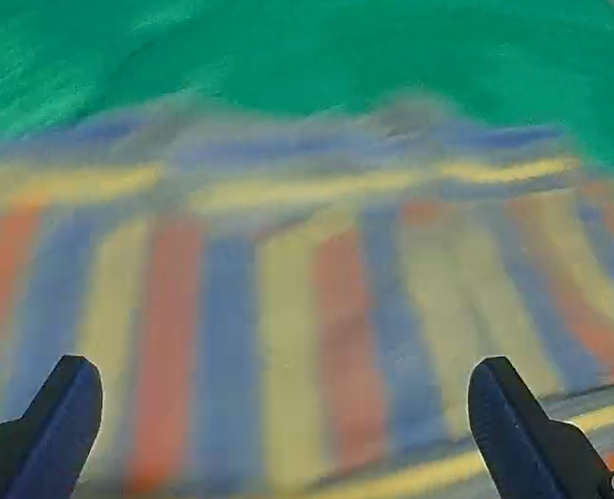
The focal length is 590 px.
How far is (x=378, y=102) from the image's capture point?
352 mm

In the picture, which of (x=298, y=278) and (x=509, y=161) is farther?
(x=509, y=161)

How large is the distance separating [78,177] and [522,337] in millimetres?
231

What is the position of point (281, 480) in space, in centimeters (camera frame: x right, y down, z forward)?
(-0.9, 9.0, 21.7)

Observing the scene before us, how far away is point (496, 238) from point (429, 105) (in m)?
0.101

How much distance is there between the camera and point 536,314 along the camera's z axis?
292mm

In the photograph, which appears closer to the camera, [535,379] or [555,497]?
[555,497]

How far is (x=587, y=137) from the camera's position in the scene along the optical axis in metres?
0.395

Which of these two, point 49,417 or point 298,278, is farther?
point 298,278

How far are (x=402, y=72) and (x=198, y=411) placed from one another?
0.259 meters

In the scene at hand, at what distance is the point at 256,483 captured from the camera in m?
0.214

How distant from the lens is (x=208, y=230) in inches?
10.66

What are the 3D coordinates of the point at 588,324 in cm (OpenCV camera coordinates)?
(15.5, 4.3, 29.8)

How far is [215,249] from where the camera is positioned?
0.872 feet

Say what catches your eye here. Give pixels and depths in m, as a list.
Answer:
- garment (290,264): 0.272 m

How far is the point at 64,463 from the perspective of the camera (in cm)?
9.2

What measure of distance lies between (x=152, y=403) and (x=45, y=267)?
0.075m

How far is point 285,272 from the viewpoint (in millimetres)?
269
